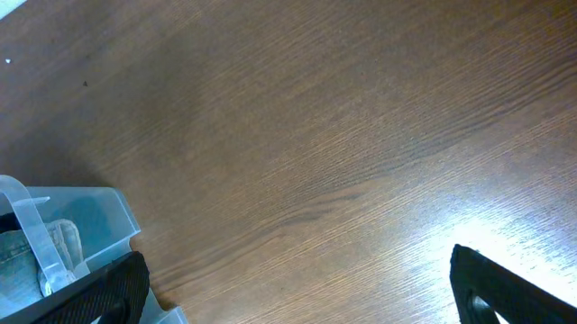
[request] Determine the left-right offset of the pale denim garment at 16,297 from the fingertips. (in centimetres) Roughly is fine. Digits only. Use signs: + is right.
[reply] -23
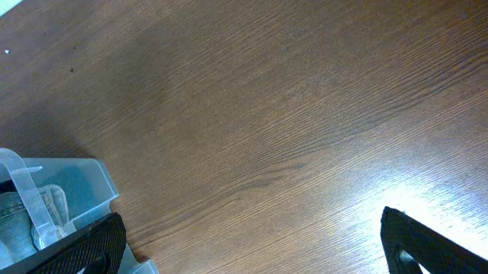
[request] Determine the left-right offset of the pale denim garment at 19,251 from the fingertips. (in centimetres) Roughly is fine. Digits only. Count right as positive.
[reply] -22
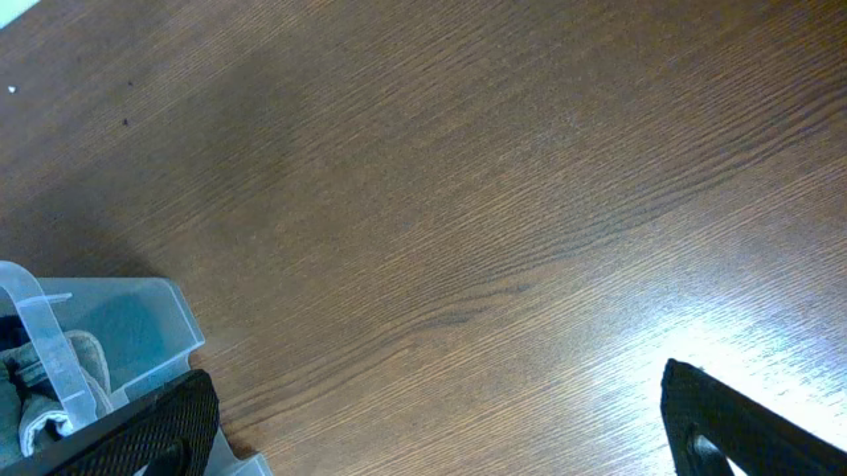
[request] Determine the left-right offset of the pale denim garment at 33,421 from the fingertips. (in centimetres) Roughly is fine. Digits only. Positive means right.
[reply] -22
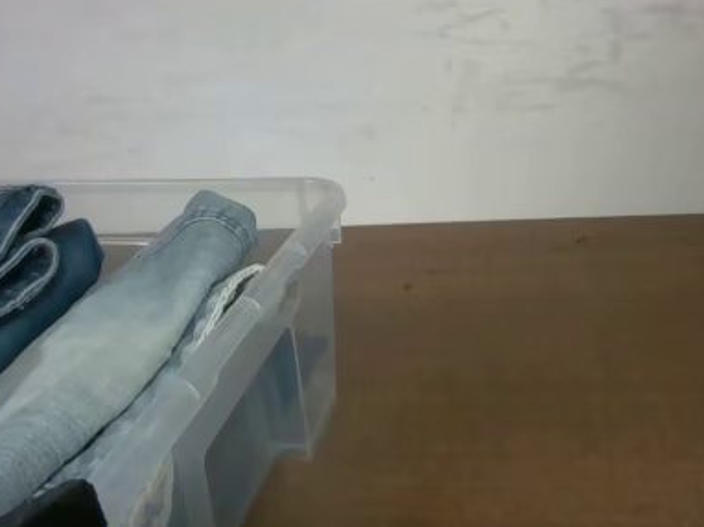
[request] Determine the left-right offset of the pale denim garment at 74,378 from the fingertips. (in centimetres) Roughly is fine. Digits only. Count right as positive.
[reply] -12
